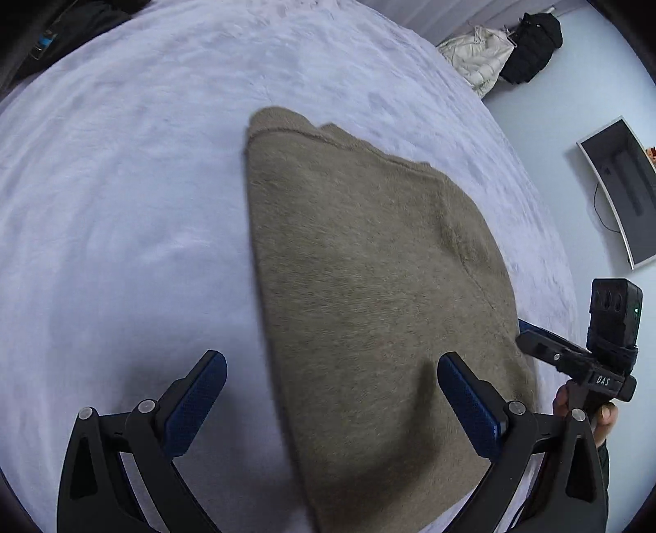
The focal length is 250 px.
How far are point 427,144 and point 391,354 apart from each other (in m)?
0.254

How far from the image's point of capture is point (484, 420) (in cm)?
6.0

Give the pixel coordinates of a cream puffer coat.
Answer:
[478, 58]

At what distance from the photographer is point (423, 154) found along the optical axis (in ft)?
0.795

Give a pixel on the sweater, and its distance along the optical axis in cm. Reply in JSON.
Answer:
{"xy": [369, 295], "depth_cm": 12.5}

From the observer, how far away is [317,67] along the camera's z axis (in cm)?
21.5

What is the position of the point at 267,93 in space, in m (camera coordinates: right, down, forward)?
(-0.051, -0.156, 0.165)

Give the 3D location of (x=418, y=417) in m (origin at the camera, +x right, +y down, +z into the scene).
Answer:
(0.046, 0.072, 0.112)

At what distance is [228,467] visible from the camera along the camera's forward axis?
3.63 inches

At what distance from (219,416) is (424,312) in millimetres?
123

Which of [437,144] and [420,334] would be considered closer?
[420,334]

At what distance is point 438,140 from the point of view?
0.269m

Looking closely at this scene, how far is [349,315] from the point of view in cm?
11.8

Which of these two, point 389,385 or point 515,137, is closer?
point 389,385

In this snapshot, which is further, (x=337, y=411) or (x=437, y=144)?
(x=437, y=144)

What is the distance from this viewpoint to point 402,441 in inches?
4.11

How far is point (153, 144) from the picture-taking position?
11.6cm

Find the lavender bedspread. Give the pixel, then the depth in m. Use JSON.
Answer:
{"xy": [123, 205], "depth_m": 0.102}

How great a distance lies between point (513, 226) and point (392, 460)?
37.6 centimetres

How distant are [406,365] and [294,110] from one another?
0.202 metres
